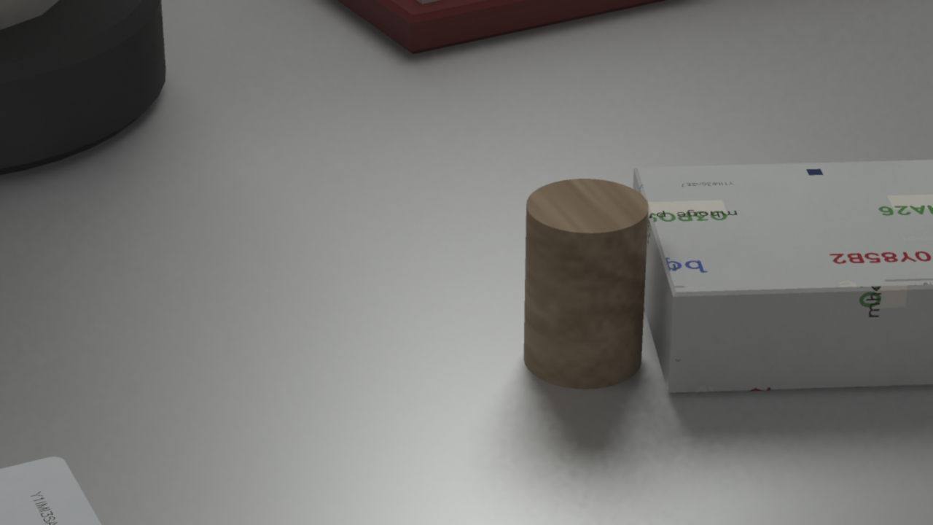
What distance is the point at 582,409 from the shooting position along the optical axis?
1.781 feet

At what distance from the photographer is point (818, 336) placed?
54.3 cm

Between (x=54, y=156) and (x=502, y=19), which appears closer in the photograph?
(x=54, y=156)

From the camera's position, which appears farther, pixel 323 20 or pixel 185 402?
pixel 323 20

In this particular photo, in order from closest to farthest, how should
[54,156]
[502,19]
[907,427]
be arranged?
1. [907,427]
2. [54,156]
3. [502,19]

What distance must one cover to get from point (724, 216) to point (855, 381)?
5.6 cm

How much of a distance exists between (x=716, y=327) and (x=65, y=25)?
0.241 metres

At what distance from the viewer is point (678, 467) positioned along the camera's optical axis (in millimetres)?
520

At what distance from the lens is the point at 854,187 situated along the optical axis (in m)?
0.587

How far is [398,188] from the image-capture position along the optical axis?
651mm

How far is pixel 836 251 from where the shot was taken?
555 mm

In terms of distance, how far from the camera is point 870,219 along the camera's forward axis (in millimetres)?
571

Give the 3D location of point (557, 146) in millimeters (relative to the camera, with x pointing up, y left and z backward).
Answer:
(35, -28, -677)

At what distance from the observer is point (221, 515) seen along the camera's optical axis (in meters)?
0.502

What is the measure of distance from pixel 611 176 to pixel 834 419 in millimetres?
144

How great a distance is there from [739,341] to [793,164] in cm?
7.6

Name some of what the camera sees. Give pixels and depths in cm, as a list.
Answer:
- cylinder [584,283]: 53.7 cm

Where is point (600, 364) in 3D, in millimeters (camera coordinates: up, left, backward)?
(-25, -33, -548)
